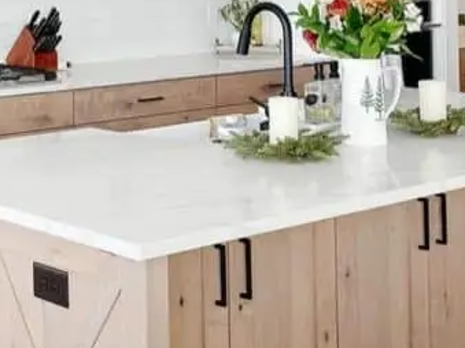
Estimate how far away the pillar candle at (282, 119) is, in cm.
304.9
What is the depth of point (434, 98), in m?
3.482
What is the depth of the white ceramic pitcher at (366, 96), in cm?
316.0
